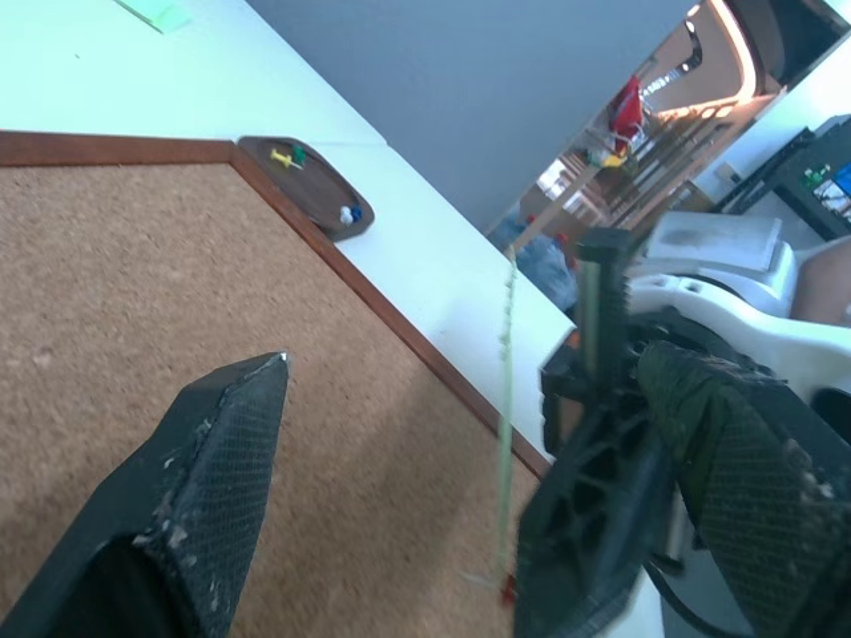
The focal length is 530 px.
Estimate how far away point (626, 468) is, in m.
0.109
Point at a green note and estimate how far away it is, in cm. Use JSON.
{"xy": [164, 23], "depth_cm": 39.9}
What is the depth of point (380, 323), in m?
0.287
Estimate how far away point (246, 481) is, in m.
0.078
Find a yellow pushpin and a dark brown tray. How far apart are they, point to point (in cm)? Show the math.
Yellow pushpin: at (275, 153), depth ≈ 34.8 cm
Dark brown tray: at (317, 189), depth ≈ 36.1 cm
Difference in the image plane ≈ 3.3 cm
Depth difference = 36.1 - 34.8 = 1.3 cm
Total distance = √(difference in the image plane² + depth difference²) = √(3.3² + 1.3²) = 3.5 cm
